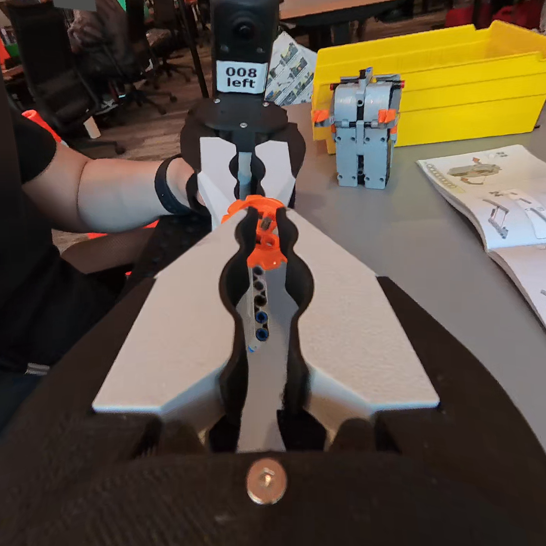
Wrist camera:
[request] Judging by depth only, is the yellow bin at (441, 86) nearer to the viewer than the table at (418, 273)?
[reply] no
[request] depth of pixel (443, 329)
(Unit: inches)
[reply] roughly 3.2 inches
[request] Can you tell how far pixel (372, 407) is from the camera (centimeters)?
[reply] roughly 6.6 centimeters
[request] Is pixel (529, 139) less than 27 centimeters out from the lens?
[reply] no
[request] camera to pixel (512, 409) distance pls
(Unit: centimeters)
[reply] roughly 6.6 centimeters
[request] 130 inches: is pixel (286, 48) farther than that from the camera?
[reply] no
